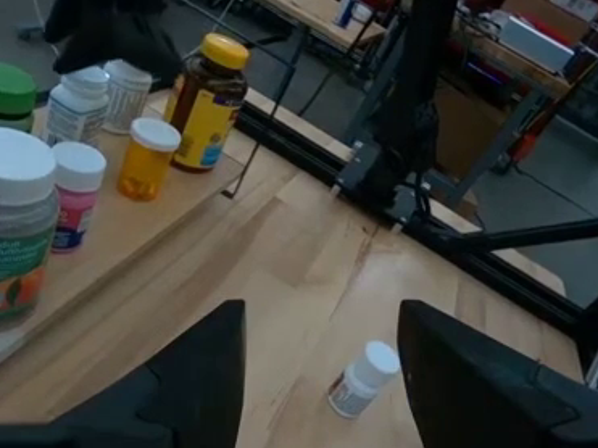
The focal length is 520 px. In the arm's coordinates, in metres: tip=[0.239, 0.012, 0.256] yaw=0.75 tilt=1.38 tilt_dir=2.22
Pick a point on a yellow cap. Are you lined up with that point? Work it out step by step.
Yellow cap: pixel (224, 52)
Spot straight below the gripper: below the picture
Error right in the picture ≈ -0.039 m
Error up in the picture ≈ 0.429 m
Picture right, in the arm's axes = (cos(yaw), sin(yaw)) = (cos(0.75), sin(0.75)) = (0.732, 0.682)
Picture up, in the arm's axes = (-sin(yaw), cos(yaw)) = (-0.682, 0.732)
Move = error right × picture right + error up × picture up = -0.039 × (0.732, 0.682) + 0.429 × (-0.682, 0.732) = (-0.321, 0.287) m
Goal = tip + move = (0.239, 0.012) + (-0.321, 0.287) = (-0.082, 0.299) m
Distance to move = √((-0.321)² + 0.287²) = 0.431 m
Lined up (within 0.02 m)? 0.431 ≥ 0.02, so no
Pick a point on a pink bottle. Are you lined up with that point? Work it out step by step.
Pink bottle: pixel (78, 158)
Spot straight below the gripper: below the picture
Error right in the picture ≈ -0.103 m
Error up in the picture ≈ 0.259 m
Picture right, in the arm's axes = (cos(yaw), sin(yaw)) = (cos(0.75), sin(0.75)) = (0.732, 0.682)
Picture up, in the arm's axes = (-sin(yaw), cos(yaw)) = (-0.682, 0.732)
Move = error right × picture right + error up × picture up = -0.103 × (0.732, 0.682) + 0.259 × (-0.682, 0.732) = (-0.252, 0.119) m
Goal = tip + move = (0.239, 0.012) + (-0.252, 0.119) = (-0.013, 0.131) m
Distance to move = √((-0.252)² + 0.119²) = 0.279 m
Lined up (within 0.02 m)? 0.279 ≥ 0.02, so no
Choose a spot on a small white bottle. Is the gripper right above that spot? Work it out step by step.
Small white bottle: pixel (353, 390)
Spot straight below the gripper: below the picture
Error right in the picture ≈ 0.170 m
Error up in the picture ≈ 0.225 m
Picture right, in the arm's axes = (cos(yaw), sin(yaw)) = (cos(0.75), sin(0.75)) = (0.732, 0.682)
Picture up, in the arm's axes = (-sin(yaw), cos(yaw)) = (-0.682, 0.732)
Move = error right × picture right + error up × picture up = 0.170 × (0.732, 0.682) + 0.225 × (-0.682, 0.732) = (-0.029, 0.281) m
Goal = tip + move = (0.239, 0.012) + (-0.029, 0.281) = (0.210, 0.293) m
Distance to move = √((-0.029)² + 0.281²) = 0.282 m
Lined up (within 0.02 m)? 0.282 ≥ 0.02, so no
